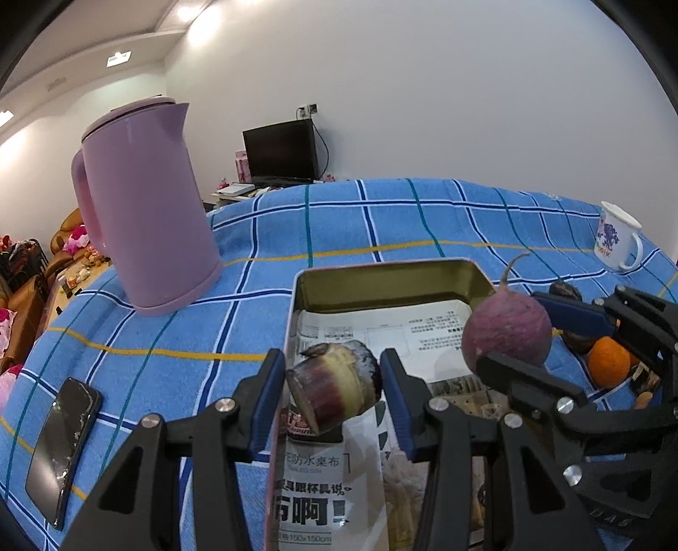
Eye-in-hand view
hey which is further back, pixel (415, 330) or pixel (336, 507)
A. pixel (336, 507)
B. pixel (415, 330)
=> B.
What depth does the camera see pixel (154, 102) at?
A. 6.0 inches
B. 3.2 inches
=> A.
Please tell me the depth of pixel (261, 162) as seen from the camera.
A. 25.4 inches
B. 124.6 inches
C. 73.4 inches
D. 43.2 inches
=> C.
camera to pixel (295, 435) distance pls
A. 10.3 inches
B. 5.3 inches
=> B.
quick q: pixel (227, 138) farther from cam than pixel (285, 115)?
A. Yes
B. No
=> A.
